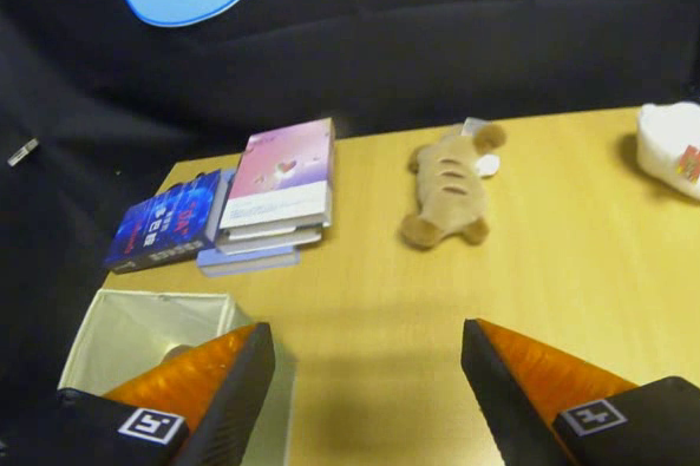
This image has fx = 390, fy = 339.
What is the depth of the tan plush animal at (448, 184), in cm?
58.5
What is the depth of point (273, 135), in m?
0.706
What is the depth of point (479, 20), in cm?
65.4
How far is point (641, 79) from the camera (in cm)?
71.3
